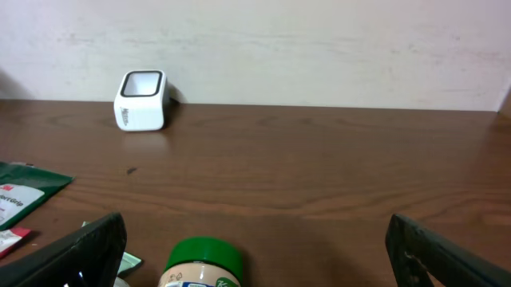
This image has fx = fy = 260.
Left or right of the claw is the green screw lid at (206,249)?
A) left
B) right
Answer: A)
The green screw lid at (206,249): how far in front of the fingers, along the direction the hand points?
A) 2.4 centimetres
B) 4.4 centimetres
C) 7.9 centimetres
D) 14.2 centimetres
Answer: C)
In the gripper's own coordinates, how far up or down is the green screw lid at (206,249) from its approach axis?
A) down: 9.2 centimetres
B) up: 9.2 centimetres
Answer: A)
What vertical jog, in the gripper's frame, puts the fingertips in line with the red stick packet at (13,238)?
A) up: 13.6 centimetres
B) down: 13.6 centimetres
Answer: B)
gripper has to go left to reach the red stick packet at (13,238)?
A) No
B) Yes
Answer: B)
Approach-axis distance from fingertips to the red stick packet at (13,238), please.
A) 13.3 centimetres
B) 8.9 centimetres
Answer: A)
